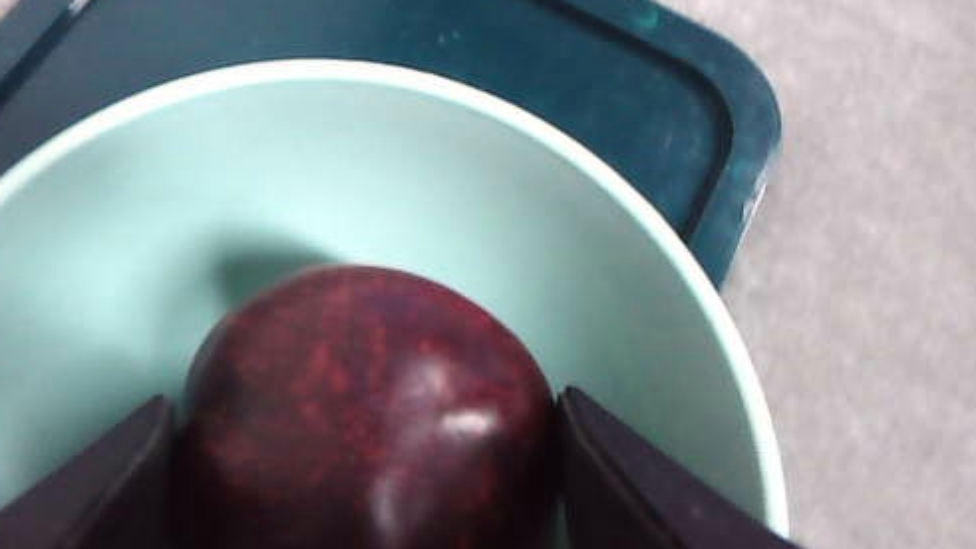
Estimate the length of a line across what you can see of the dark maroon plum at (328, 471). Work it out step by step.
Real span ≈ 4.8 cm
Edges: (165, 471), (555, 471)
Span in the image = 555 − 165 = 390 px
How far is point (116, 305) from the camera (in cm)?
15.4
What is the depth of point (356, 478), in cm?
10.0
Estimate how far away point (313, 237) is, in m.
0.16
